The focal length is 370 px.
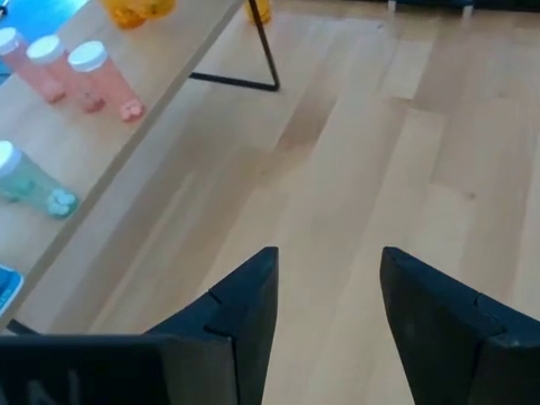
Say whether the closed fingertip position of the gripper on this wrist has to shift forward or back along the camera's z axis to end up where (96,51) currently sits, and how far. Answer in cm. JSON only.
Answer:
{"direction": "forward", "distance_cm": 16.2}

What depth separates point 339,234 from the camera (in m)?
0.378

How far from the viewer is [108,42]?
39.0 cm

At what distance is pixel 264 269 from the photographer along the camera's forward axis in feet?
0.297

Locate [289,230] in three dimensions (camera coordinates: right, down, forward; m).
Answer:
(0.022, 0.030, 0.395)

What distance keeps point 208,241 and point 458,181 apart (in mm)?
280

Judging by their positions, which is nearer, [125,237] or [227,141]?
[125,237]

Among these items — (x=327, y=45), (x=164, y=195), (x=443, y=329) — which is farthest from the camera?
(x=327, y=45)

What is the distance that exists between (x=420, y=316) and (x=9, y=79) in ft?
1.529

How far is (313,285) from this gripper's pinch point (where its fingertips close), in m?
0.258

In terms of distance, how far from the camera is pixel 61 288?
42.8 centimetres

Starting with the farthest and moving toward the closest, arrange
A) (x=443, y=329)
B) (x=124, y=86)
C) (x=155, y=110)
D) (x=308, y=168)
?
(x=308, y=168), (x=155, y=110), (x=124, y=86), (x=443, y=329)

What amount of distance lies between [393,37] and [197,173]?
0.337 metres

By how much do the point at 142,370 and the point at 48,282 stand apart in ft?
1.557

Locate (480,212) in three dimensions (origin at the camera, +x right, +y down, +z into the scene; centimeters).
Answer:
(21.3, 1.0, 35.2)

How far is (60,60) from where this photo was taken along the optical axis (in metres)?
0.293

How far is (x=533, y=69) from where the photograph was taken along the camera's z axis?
16.70 inches

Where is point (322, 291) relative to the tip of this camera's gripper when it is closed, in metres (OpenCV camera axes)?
(0.033, 0.067, 0.244)

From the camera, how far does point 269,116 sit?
1.600 feet

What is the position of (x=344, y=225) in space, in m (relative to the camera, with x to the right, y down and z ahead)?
(0.080, 0.024, 0.381)

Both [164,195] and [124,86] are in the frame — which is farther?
[164,195]

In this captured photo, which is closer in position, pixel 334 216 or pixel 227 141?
pixel 334 216

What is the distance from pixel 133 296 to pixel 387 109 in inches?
14.50

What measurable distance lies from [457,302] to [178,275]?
0.363 metres

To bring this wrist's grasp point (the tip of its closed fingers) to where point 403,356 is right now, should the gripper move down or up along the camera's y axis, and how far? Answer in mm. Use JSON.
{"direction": "down", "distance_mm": 17}

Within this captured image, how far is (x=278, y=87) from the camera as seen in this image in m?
0.506

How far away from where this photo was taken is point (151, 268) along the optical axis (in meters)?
0.413
